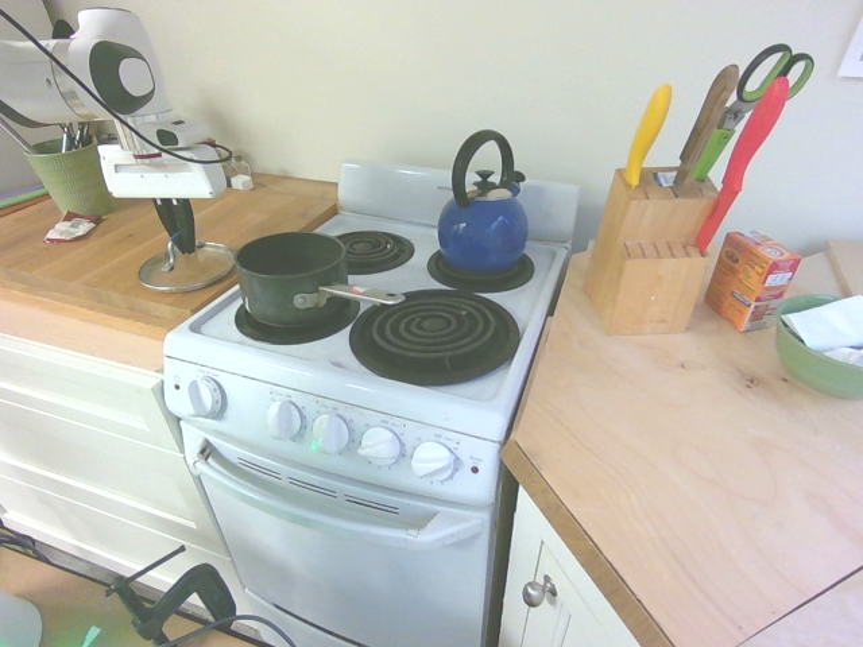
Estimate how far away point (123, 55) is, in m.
0.643
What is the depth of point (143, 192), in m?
0.814
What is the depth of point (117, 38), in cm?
66.5
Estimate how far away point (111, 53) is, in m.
0.631
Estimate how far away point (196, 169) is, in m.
0.767
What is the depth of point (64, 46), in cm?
62.1
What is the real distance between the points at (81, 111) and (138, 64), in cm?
9.3
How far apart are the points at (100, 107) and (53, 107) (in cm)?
5.7
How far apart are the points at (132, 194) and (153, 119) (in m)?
0.142
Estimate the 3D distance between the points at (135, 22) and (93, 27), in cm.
6.3
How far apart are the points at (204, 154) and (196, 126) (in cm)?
4.6
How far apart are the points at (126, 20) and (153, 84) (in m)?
0.081
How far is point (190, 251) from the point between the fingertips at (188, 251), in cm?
1.4
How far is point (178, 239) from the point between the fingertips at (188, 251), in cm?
2.5
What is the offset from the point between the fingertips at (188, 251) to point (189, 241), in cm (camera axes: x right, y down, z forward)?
1.1, -1.3, -1.9
